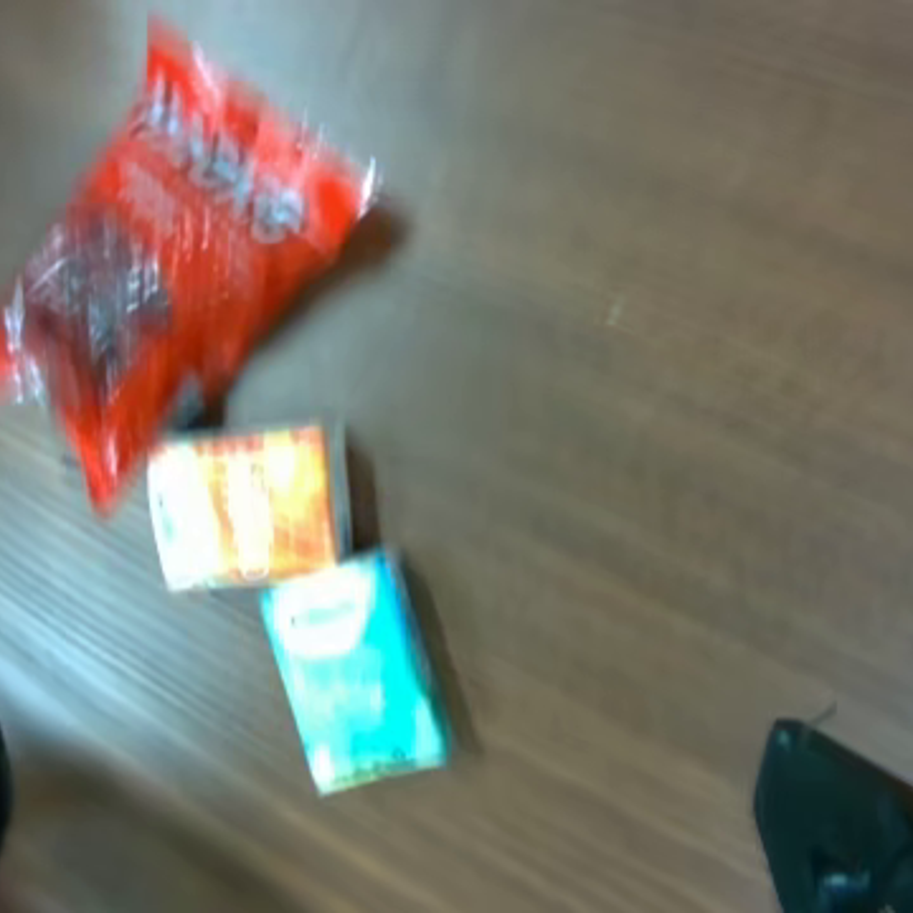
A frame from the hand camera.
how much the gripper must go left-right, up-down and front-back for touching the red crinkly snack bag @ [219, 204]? Left by 0.062 m; up by 0.030 m; forward by 0.241 m.
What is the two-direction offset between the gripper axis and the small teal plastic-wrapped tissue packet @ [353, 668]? Left by 0.011 m; down by 0.122 m.
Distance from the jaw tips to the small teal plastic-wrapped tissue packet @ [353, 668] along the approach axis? About 0.166 m.
